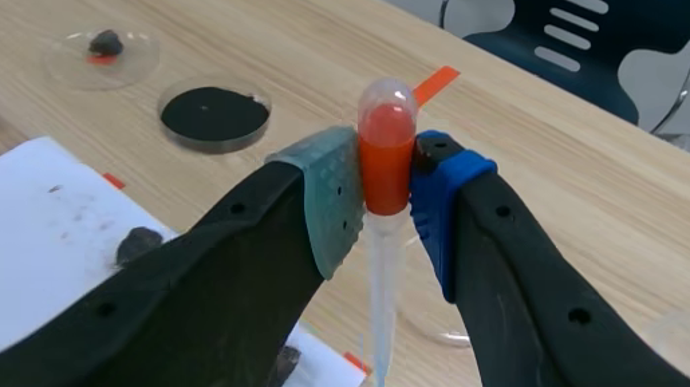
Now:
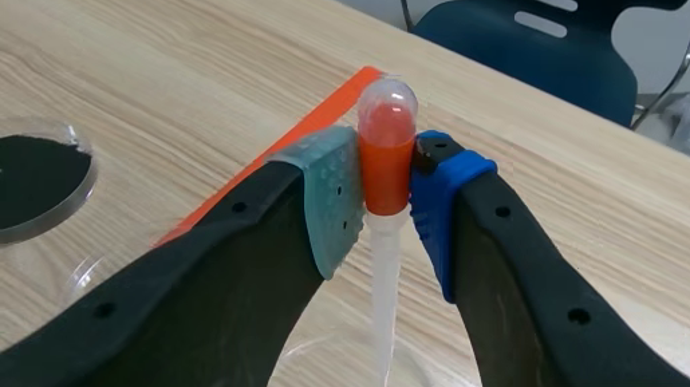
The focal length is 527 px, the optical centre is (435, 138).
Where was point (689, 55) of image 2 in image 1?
[683, 92]
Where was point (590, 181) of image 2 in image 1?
[608, 158]
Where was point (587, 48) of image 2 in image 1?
[597, 82]
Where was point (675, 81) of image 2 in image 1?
[671, 113]
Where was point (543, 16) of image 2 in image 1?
[560, 52]
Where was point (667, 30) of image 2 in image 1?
[665, 73]
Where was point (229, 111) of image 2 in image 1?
[352, 86]
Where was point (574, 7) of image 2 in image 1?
[587, 46]
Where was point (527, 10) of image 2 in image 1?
[546, 45]
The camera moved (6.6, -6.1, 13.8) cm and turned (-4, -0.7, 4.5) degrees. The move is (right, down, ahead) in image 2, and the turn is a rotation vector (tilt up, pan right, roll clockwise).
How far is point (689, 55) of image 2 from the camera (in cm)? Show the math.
Same point in image 1: (683, 92)
Lens distortion: small
Without the rotation = (683, 92) rotated by (4, 0.7, -4.5) degrees = (688, 34)
Parallax in y = 34 - 55 = -21 px
Pixels from centre = 34 - 138 = -104 px
Depth = (focal length × move down - pixels from centre × move ahead) / parallax = (527 × (-6.1) - (-104) × 13.8) / (-21) = (-3214.7 - (-1435.2)) / (-21) = -1779.5 / (-21) = 84.7 cm
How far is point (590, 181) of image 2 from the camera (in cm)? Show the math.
Same point in image 1: (608, 158)
Lens distortion: small
Without the rotation = (608, 158) rotated by (4, 0.7, -4.5) degrees = (615, 107)
Parallax in y = 107 - 181 = -74 px
Pixels from centre = 107 - 138 = -31 px
Depth = (focal length × move down - pixels from centre × move ahead) / parallax = (527 × (-6.1) - (-31) × 13.8) / (-74) = (-3214.7 - (-427.8)) / (-74) = -2786.9 / (-74) = 37.7 cm
